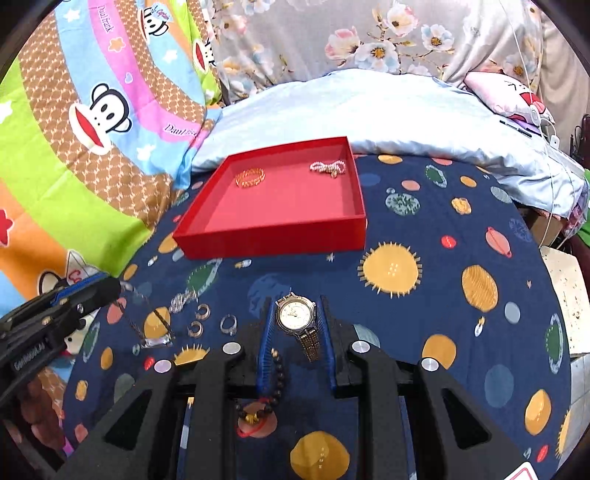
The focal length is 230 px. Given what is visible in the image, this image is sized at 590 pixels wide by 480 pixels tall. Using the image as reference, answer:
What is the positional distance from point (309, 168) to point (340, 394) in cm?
39.3

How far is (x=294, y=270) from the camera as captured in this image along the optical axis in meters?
0.252

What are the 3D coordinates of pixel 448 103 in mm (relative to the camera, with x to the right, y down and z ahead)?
(562, -535, 571)

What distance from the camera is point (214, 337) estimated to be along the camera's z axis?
0.701 ft

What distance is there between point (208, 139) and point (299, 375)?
2.047 feet

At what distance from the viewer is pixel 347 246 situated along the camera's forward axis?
0.248 metres

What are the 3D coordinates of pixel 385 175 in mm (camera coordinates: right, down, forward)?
(149, -122, 347)

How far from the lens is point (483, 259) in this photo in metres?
0.203

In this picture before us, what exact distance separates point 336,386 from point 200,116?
0.789 m

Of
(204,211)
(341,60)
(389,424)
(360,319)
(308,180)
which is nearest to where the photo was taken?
(389,424)

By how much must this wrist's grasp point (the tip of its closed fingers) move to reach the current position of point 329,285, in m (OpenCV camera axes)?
(0.033, 0.001, 0.101)

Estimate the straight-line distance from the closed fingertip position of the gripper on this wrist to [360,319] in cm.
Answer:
9.5

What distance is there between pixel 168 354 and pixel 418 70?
134.0 centimetres

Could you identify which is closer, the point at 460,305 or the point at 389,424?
the point at 389,424

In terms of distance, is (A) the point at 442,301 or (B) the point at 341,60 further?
(B) the point at 341,60

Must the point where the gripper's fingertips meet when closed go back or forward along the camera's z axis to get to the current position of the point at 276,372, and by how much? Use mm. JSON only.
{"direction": "forward", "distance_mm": 50}

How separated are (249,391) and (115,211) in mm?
462

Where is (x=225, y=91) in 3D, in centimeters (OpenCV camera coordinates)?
(-35.2, -78.6, 90.8)

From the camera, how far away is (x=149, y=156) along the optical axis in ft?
1.509

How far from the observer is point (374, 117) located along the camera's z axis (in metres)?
0.472

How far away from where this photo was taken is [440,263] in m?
0.216

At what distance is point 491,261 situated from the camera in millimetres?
198

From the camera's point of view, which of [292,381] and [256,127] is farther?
[256,127]

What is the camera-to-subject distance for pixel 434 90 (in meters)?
0.685

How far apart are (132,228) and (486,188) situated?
658 millimetres

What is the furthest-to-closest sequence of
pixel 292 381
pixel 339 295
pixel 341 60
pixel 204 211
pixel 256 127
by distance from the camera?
pixel 341 60 > pixel 256 127 > pixel 204 211 > pixel 339 295 > pixel 292 381

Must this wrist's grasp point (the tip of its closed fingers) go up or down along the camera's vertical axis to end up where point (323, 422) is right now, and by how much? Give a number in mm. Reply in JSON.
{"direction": "down", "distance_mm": 101}
